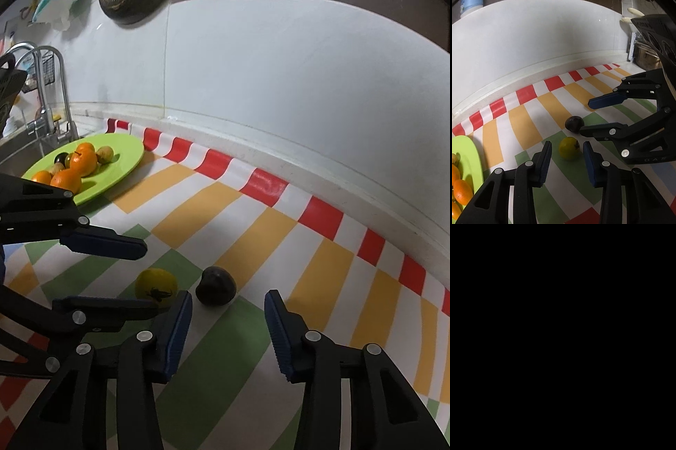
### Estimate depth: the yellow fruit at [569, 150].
Approximately 11.5 cm.

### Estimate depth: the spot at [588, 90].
Approximately 23.5 cm.

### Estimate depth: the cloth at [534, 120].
Approximately 18.1 cm.

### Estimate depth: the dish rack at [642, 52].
Approximately 31.4 cm.

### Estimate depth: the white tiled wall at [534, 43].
Approximately 19.8 cm.

